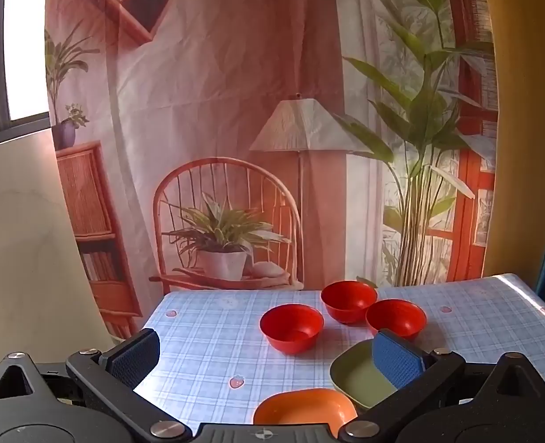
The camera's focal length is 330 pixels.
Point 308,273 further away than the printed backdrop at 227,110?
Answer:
yes
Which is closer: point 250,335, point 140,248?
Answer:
point 250,335
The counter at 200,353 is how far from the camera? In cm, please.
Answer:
roughly 53.7 cm
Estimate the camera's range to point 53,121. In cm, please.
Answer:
roughly 74.8 cm
